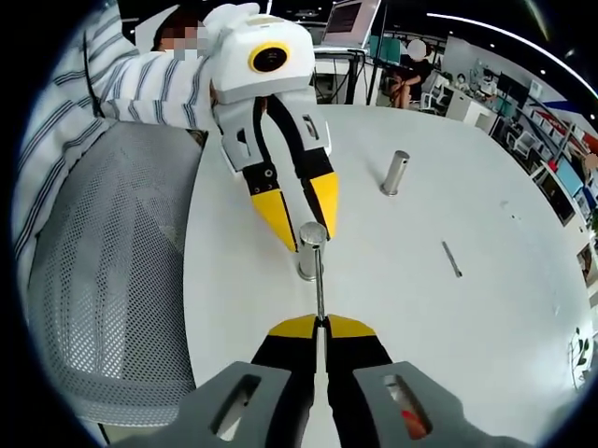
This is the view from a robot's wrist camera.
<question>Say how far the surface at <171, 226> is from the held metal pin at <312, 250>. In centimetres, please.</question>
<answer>21.6cm</answer>
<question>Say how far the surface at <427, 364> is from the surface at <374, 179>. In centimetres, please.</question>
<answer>25.2cm</answer>
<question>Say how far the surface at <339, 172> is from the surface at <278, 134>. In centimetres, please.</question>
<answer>15.8cm</answer>
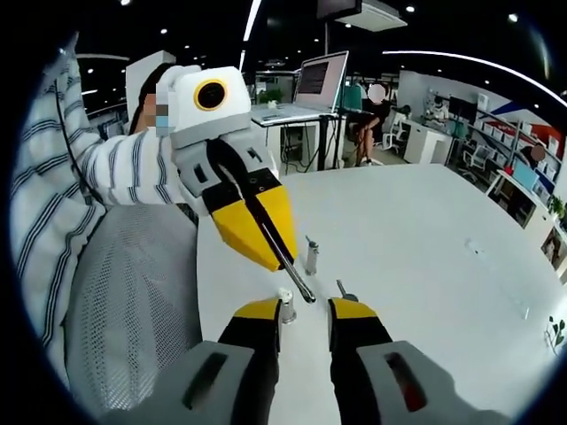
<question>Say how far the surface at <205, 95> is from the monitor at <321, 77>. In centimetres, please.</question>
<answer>65.2cm</answer>
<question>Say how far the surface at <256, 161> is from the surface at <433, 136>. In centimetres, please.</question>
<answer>369.8cm</answer>
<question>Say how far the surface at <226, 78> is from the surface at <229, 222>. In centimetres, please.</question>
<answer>11.1cm</answer>
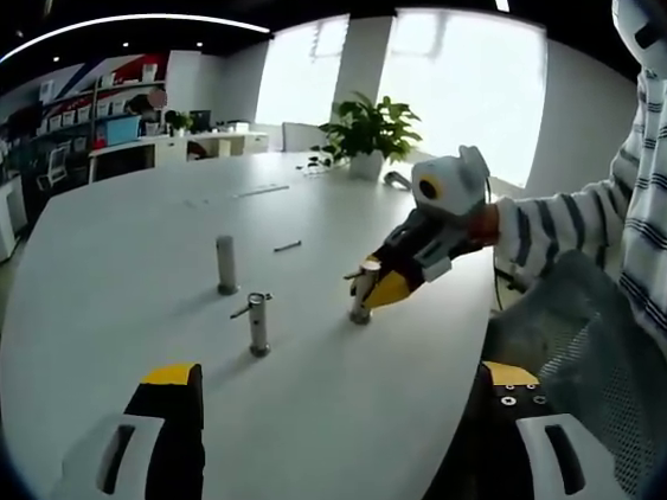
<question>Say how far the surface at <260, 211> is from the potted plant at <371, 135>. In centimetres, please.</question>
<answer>60.8cm</answer>
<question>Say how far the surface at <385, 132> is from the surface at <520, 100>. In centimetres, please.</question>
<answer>191.3cm</answer>
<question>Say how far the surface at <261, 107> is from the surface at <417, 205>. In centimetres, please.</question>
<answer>439.6cm</answer>
